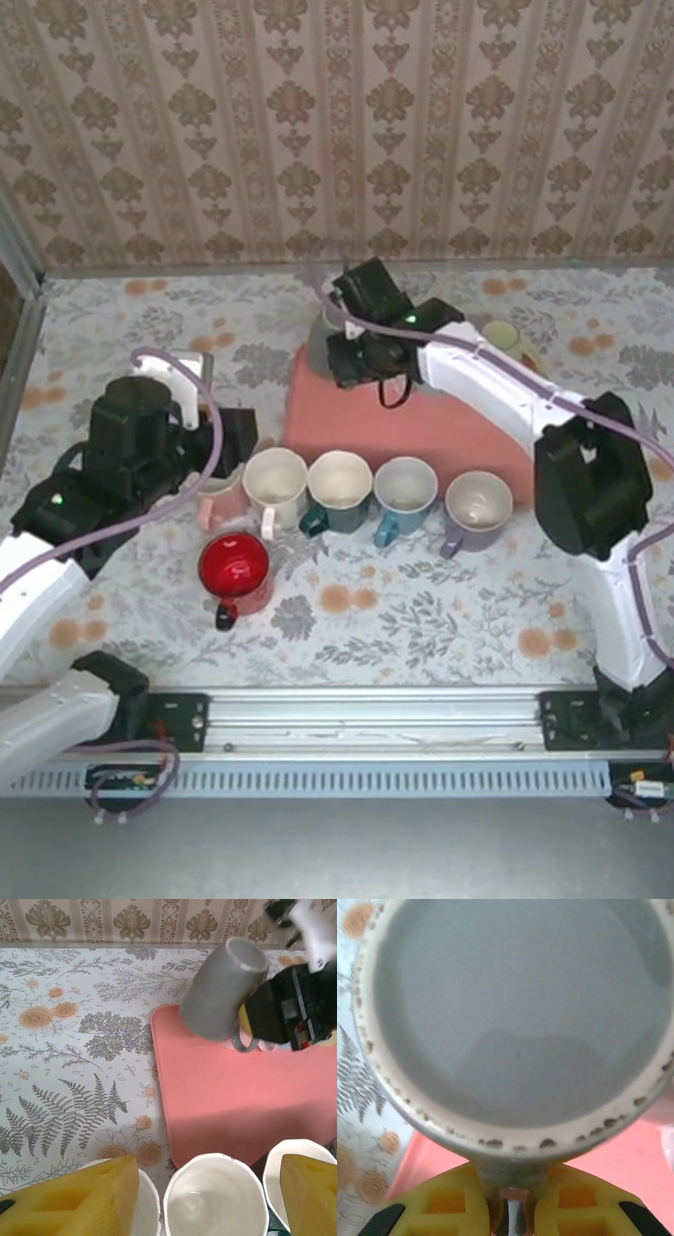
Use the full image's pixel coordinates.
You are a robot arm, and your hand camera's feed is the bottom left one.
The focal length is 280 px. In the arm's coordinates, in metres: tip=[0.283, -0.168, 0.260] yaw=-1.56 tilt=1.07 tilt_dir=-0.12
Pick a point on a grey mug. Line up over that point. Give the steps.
Grey mug: at (223, 989)
Where the gripper would land: (166, 1214)
Gap right in the picture ≈ 0.038 m
Gap up in the picture ≈ 0.204 m
Picture right, in the arm's axes = (cos(yaw), sin(yaw)) = (cos(-1.56), sin(-1.56)) = (0.011, -1.000)
Picture up, in the arm's axes = (-sin(yaw), cos(yaw)) = (1.000, 0.011)
Move = gap right × picture right + gap up × picture up = 0.038 × (0.011, -1.000) + 0.204 × (1.000, 0.011) = (0.204, -0.036) m
New position = tip + move = (0.283, -0.168) + (0.204, -0.036) = (0.487, -0.204) m
Distance to move = √(0.204² + (-0.036)²) = 0.207 m
Lined up before the move (within 0.02 m)? 0.207 ≥ 0.02, so no
